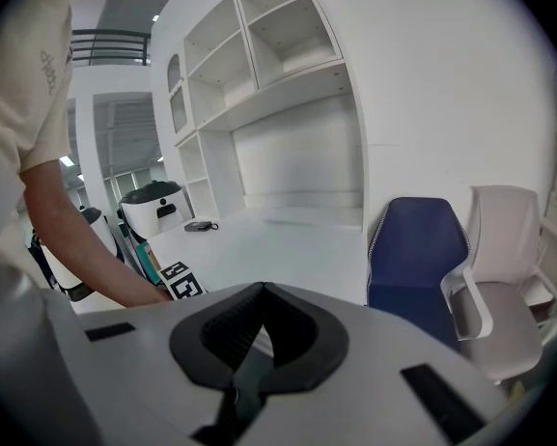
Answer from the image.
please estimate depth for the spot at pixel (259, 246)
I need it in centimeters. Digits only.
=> 48.0
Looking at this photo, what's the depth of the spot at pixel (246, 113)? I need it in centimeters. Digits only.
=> 55.4
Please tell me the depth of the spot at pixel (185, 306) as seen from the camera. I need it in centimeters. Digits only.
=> 6.4
